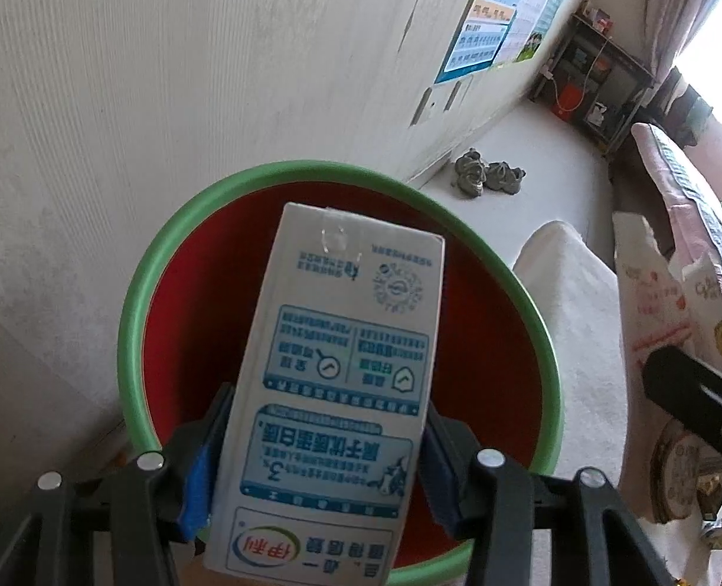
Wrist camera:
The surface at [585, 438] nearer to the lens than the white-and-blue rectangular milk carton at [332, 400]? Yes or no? no
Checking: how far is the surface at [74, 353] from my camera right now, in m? ~0.262 m
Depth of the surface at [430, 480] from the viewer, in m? ~0.086 m
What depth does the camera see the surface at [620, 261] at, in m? ~0.103 m
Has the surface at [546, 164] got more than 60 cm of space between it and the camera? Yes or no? yes
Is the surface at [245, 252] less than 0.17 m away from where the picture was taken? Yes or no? no
